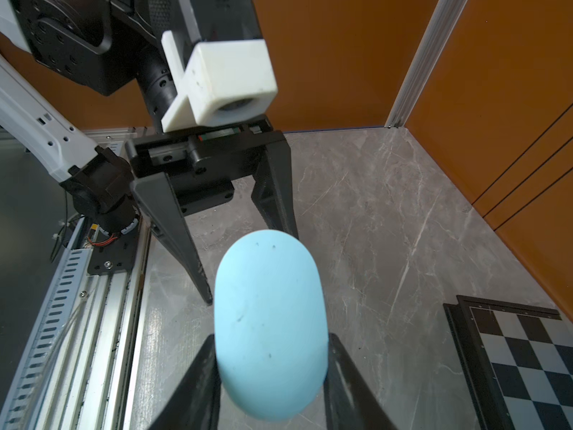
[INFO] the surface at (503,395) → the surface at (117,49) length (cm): 55.2
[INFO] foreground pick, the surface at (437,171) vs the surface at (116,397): surface at (116,397)
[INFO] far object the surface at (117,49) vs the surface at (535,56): surface at (535,56)
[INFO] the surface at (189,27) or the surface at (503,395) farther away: surface at (503,395)
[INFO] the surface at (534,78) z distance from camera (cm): 47.3
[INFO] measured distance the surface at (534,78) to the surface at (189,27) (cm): 65.7
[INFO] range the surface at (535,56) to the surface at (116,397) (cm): 86.2
